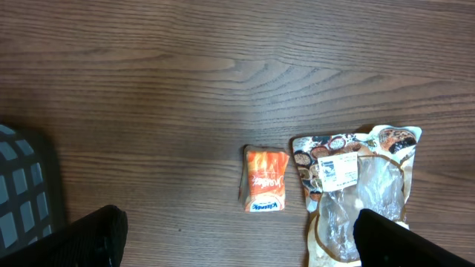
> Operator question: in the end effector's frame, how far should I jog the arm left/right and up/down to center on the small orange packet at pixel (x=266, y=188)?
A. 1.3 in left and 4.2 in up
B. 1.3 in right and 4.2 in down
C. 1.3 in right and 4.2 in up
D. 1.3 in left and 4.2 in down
B
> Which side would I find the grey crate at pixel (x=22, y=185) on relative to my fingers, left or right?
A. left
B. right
A
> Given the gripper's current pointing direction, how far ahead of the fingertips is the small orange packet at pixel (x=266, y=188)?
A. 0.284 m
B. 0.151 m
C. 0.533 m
B
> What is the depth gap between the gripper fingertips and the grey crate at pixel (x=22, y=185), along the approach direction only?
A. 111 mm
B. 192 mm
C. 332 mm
A
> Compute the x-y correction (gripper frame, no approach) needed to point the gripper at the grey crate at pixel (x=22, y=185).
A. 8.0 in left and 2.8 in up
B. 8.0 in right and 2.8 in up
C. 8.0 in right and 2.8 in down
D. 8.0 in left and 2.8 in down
D
